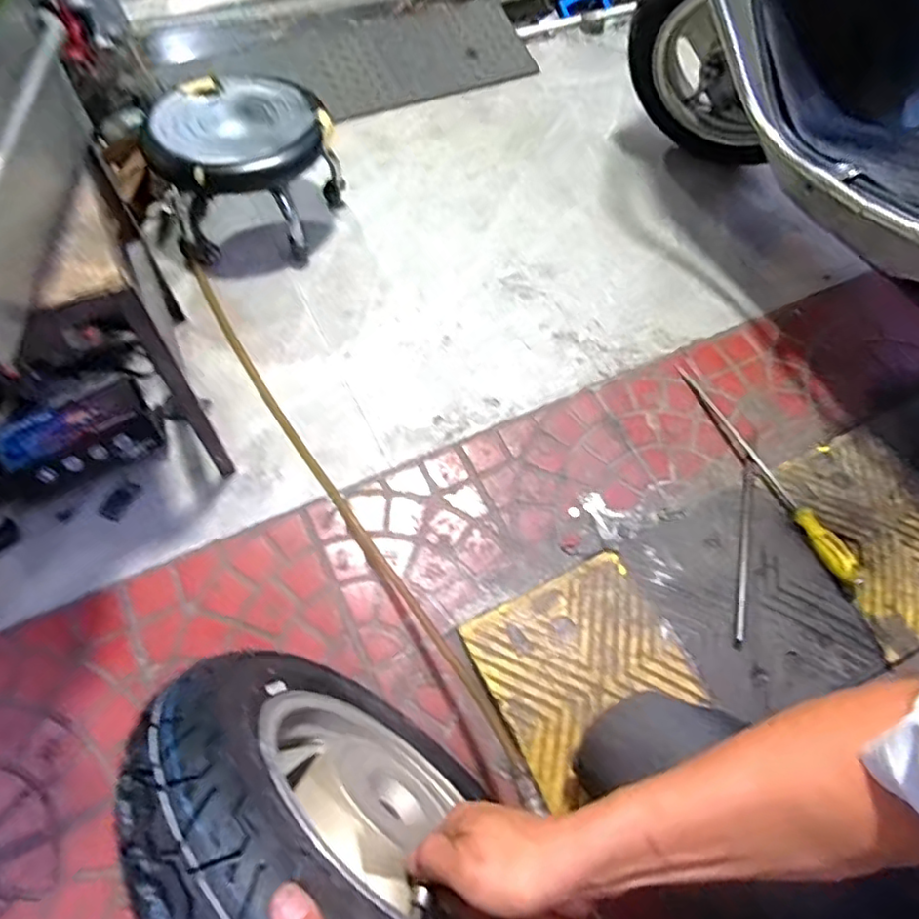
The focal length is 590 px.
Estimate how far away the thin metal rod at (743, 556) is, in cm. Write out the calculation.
Edges: (749, 465), (738, 648)
Real span: about 26.0 cm
Span in the image = sqrt((749 - 738)^2 + (648 - 465)^2) = 183 px
Distance = focal length * real span / span in the image = 590 * 26.0 / 183 = 83.8 cm
